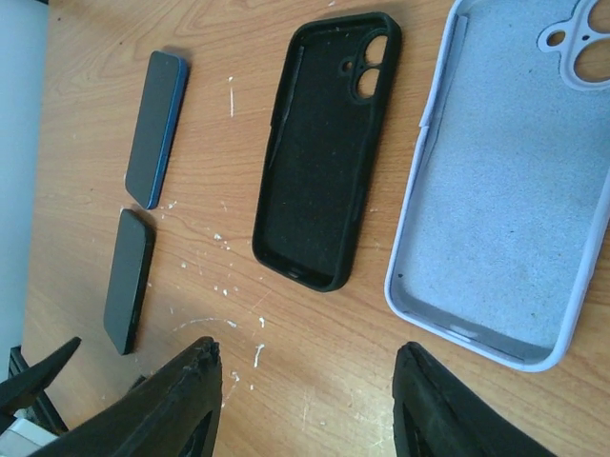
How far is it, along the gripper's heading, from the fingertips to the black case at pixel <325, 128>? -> Still 15.0cm.
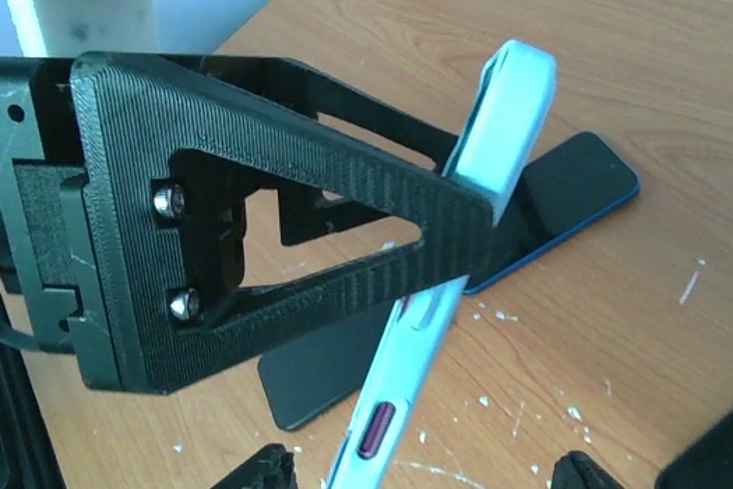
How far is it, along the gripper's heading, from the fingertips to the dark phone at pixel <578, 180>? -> Still 30.9cm.
